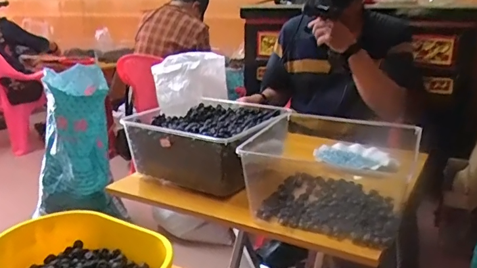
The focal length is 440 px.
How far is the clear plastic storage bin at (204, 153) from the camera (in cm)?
103.3
